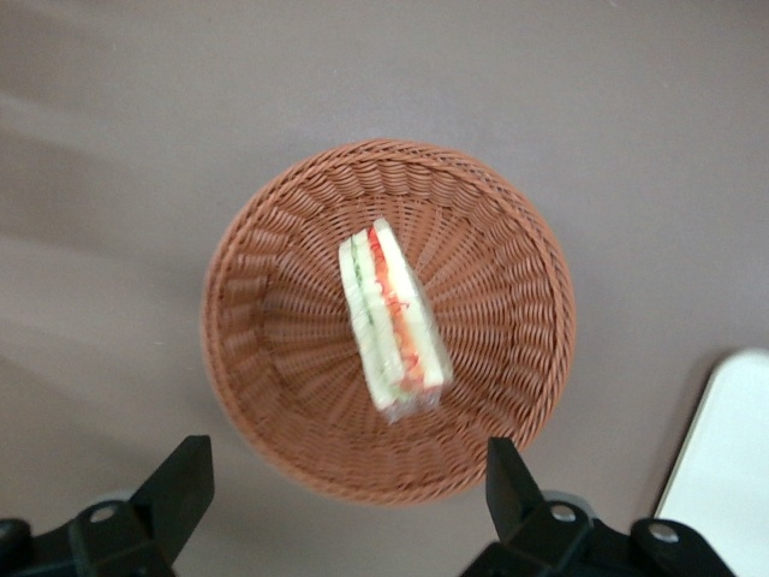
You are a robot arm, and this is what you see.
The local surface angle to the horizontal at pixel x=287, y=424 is 55 degrees.
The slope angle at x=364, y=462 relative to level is 55 degrees.
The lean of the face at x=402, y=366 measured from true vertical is 56 degrees.
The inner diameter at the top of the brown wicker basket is 10.7 inches.
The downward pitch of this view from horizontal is 82 degrees.
